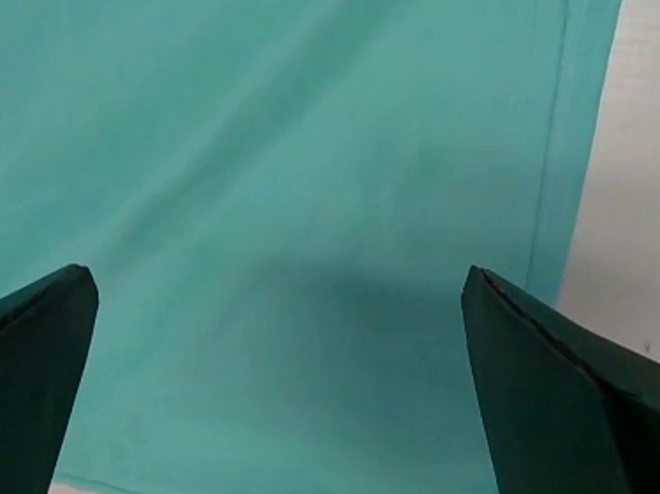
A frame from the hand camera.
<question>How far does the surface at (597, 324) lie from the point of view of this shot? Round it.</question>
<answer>25 cm</answer>
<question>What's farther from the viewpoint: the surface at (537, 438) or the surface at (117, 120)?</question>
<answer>The surface at (117, 120)</answer>
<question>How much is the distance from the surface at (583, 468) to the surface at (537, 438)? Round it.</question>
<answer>2 cm</answer>
